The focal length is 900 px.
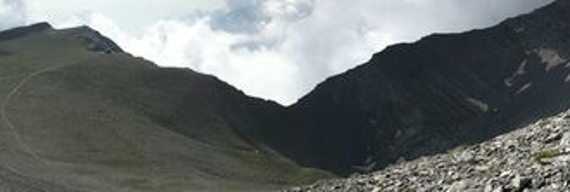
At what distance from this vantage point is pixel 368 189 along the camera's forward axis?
38.3m

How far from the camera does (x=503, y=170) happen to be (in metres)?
31.7

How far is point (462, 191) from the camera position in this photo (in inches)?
1189

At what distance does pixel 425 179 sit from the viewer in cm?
3550

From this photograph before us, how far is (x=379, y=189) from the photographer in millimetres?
37153

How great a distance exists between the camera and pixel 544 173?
28.7 metres

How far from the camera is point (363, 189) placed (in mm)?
38804

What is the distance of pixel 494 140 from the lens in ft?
135
